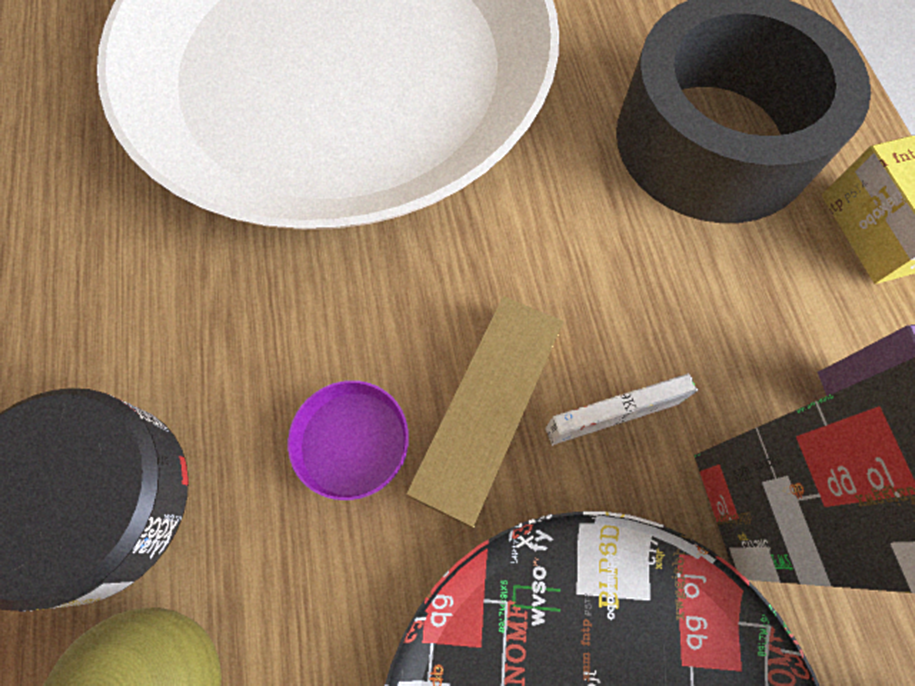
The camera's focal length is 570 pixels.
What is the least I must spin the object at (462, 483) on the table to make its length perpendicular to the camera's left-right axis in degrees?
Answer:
About 26 deg
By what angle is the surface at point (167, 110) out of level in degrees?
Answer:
About 29 deg
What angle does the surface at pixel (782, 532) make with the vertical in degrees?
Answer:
About 0 deg
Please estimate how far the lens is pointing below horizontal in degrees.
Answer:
About 69 deg
